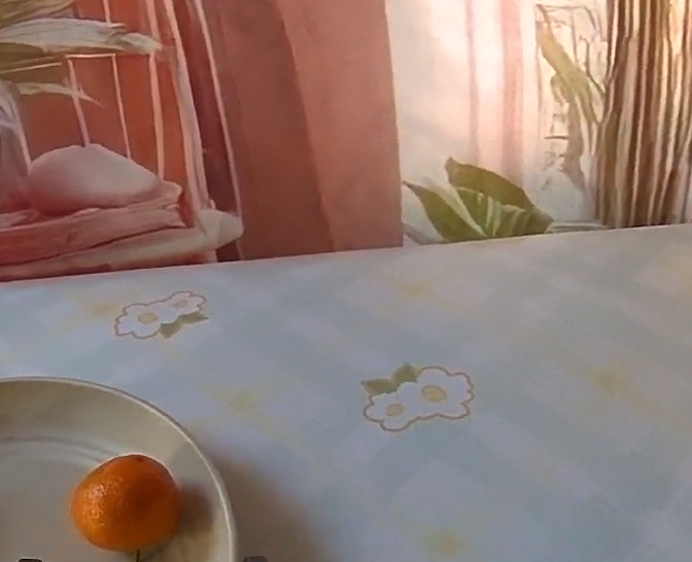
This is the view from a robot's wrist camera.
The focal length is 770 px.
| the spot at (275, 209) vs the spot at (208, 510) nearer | the spot at (208, 510) |
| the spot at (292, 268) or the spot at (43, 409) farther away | the spot at (292, 268) |
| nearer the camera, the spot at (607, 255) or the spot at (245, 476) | the spot at (245, 476) |
